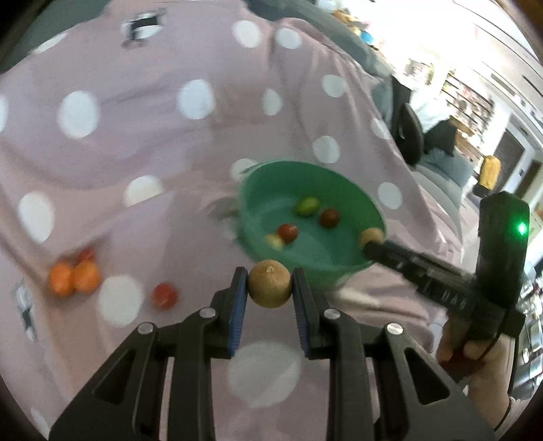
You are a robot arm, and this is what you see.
range offset the spot at pixel (169, 176) behind the spot at pixel (261, 351): 0.15 metres
spatial distance the spot at pixel (347, 225) to the spot at pixel (384, 195): 0.20 metres
the spot at pixel (417, 285)–the spot at pixel (169, 176) distance: 0.37 metres
the spot at pixel (229, 324) / the spot at pixel (261, 351) distance: 0.13 metres
